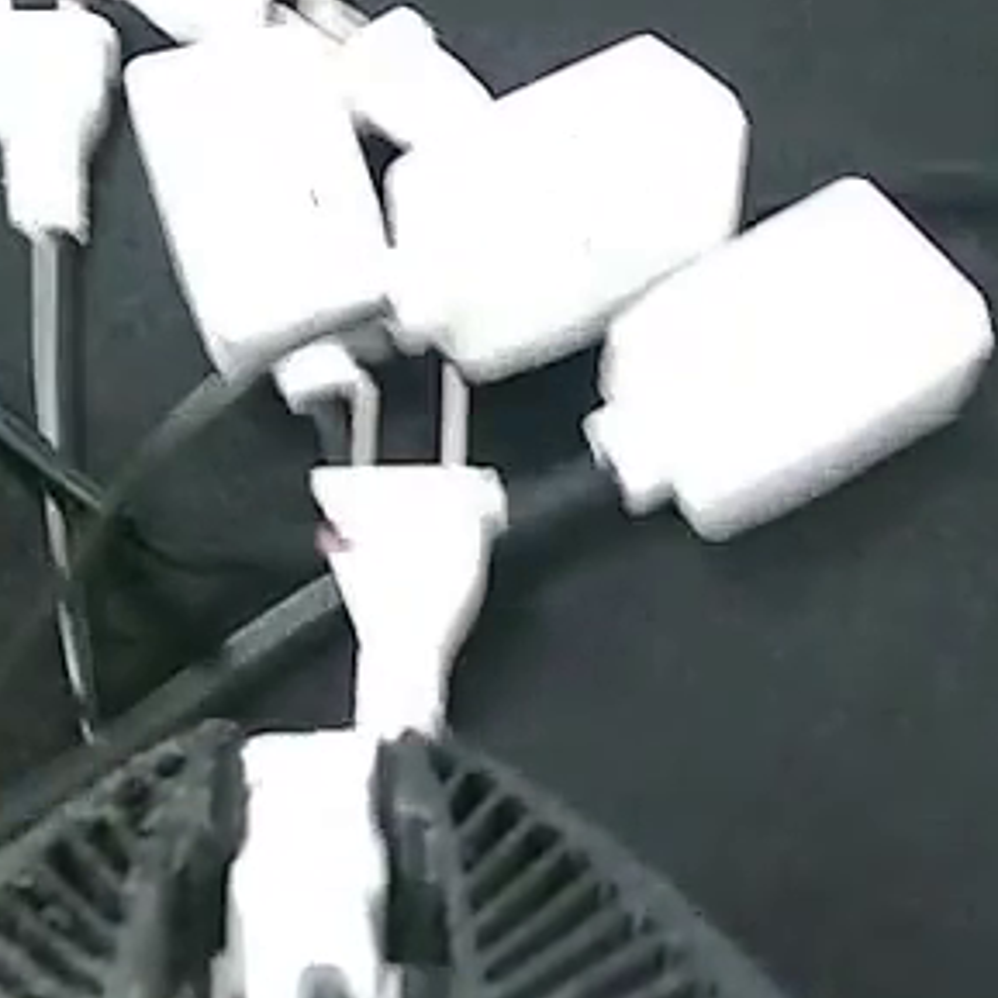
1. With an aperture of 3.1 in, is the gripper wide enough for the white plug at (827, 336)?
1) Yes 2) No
1)
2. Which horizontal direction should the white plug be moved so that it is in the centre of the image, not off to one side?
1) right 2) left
2)
